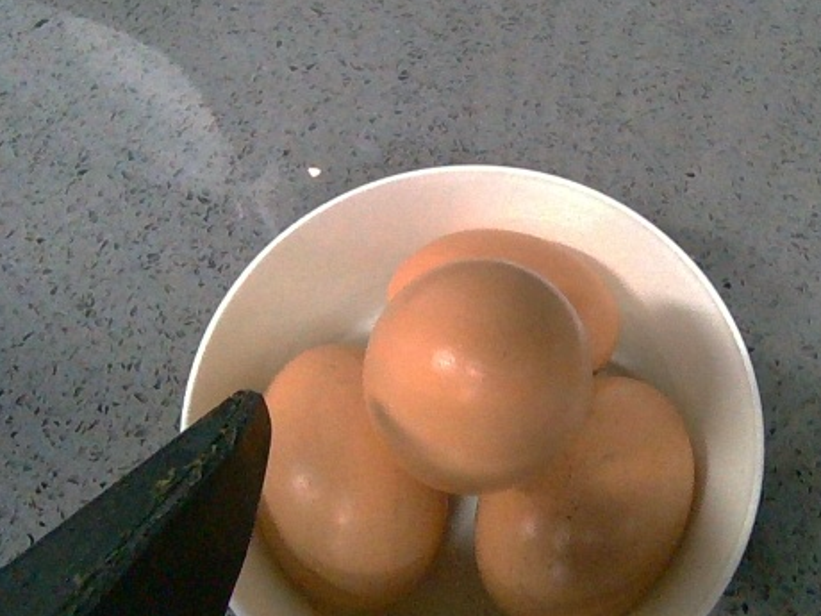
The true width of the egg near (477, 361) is four centimetres.
